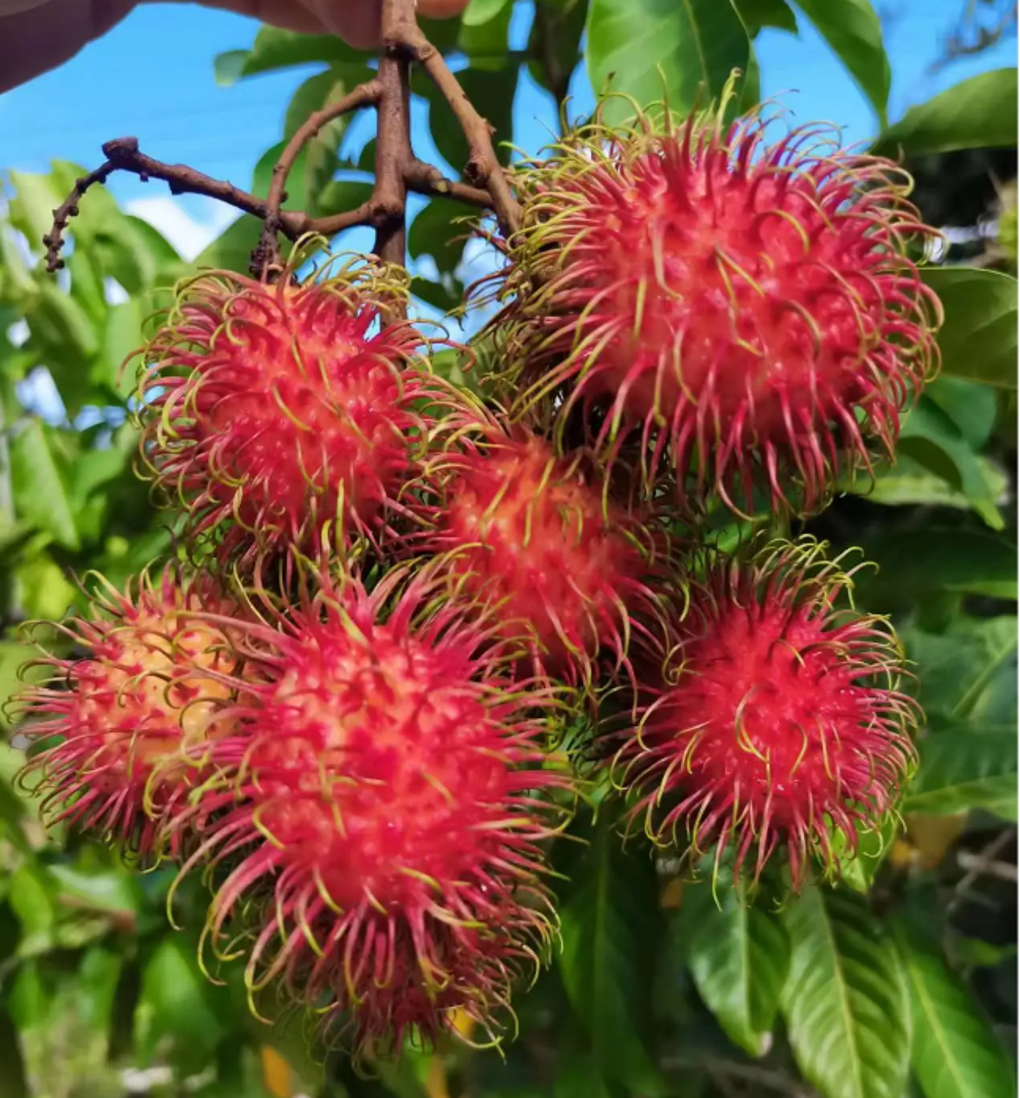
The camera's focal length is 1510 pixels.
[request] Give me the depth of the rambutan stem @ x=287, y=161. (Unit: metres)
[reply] 0.240 m
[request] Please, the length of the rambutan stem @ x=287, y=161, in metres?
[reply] 0.037 m
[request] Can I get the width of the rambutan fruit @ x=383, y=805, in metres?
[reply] 0.052 m
